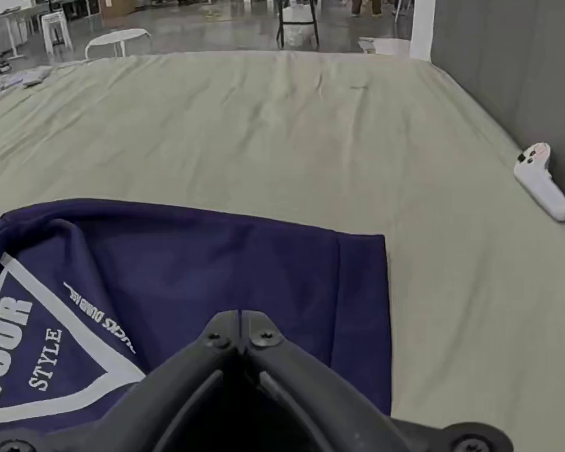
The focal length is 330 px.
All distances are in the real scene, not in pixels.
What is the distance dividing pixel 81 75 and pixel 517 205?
1.044m

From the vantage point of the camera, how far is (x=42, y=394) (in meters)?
0.193

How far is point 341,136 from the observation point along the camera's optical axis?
0.486 meters

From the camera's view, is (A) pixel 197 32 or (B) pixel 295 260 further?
(A) pixel 197 32

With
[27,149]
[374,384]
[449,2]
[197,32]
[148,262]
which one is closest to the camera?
[374,384]

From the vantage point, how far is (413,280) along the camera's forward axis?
0.295 m

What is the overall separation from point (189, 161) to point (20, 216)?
0.230 m

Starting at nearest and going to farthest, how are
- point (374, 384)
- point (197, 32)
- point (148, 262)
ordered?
point (374, 384) → point (148, 262) → point (197, 32)

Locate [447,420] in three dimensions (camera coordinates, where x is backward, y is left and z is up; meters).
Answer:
(-0.201, -0.121, -0.144)

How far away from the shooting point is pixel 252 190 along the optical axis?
388mm

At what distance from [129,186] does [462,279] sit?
1.286ft

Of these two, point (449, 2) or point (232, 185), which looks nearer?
point (232, 185)

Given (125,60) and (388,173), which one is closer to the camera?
(388,173)

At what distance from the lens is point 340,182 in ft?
1.316

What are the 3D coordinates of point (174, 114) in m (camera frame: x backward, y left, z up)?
(-0.538, 0.189, 0.194)

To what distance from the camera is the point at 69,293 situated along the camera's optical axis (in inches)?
9.73

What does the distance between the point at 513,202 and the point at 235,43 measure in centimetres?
325.2

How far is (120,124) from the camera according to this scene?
1.687 feet

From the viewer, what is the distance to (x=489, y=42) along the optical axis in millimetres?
516

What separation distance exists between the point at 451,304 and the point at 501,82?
18.86 inches

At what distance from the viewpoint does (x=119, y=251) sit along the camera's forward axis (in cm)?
29.3

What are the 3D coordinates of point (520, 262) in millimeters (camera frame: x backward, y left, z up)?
(-303, -256, -49)

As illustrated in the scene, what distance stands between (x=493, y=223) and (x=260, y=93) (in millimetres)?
475
